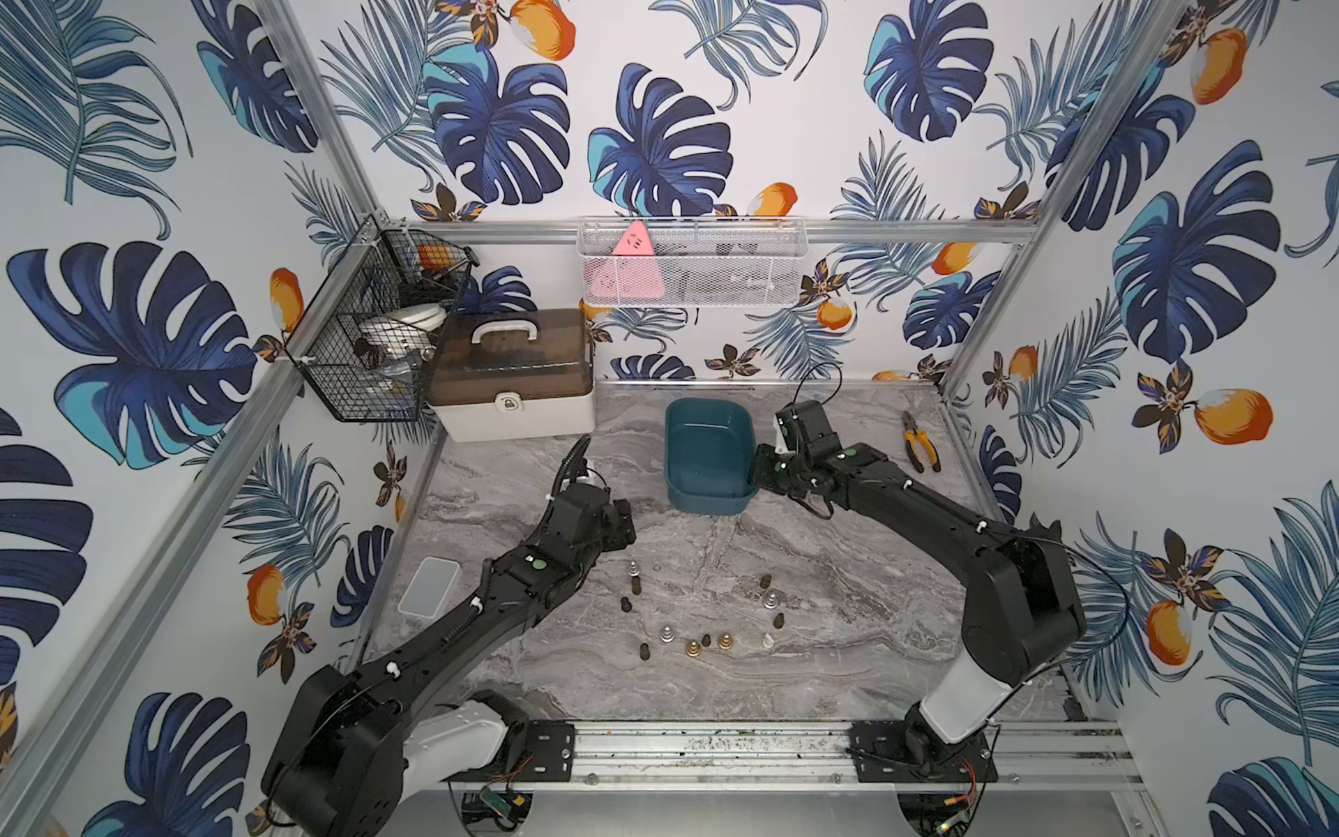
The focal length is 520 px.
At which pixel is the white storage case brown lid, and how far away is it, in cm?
(514, 374), 103.2 cm
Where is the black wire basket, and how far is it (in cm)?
(369, 333), 81.6 cm
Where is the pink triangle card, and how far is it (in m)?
(638, 281), 0.900 m
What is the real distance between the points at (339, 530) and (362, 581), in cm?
12.7
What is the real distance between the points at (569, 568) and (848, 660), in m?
0.51
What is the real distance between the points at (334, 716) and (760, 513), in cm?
75.9
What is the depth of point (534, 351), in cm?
106.1
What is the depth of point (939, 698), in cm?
63.0
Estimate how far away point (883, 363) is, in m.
1.24
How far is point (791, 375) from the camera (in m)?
1.27
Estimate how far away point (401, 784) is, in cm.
44.9
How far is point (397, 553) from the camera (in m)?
1.01
